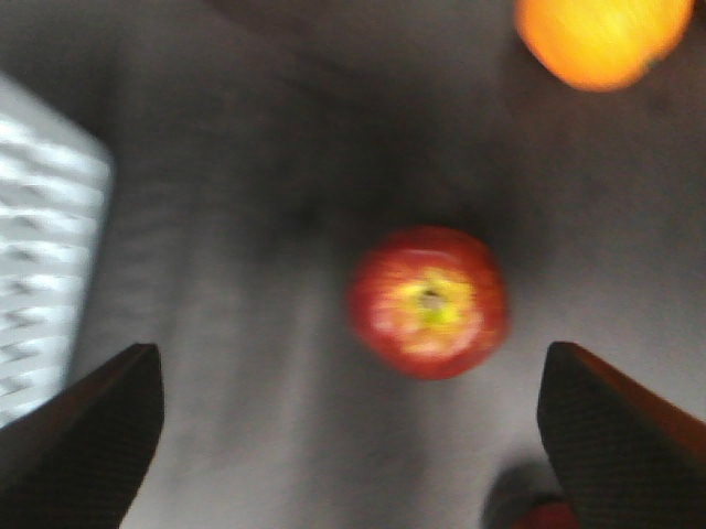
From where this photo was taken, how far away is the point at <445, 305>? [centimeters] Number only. 21.9
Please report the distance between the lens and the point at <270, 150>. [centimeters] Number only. 32.0
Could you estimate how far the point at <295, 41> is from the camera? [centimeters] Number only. 32.8
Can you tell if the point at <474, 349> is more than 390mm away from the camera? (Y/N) N
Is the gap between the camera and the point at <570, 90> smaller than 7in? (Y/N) N
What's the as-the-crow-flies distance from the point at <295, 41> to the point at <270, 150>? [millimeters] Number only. 68
